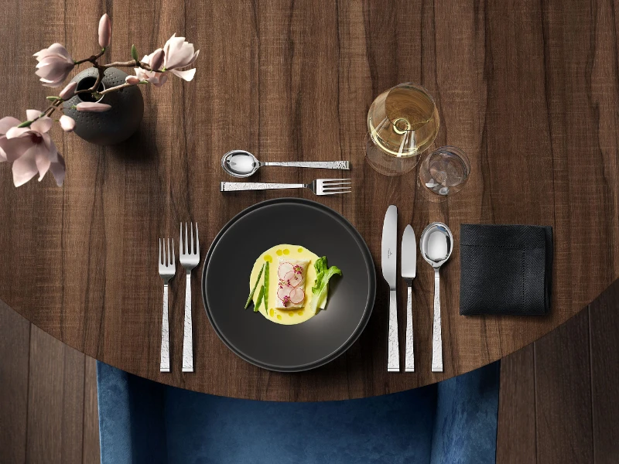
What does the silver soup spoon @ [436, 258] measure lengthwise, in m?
Probably 0.210 m.
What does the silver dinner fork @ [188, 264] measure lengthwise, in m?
Probably 0.210 m.
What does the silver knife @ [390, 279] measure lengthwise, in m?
Probably 0.231 m.
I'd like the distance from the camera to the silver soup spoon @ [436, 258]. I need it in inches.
48.8 in from the camera.
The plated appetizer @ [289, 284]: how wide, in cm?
13.8 cm, roughly.
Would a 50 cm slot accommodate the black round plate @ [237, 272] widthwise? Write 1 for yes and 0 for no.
1
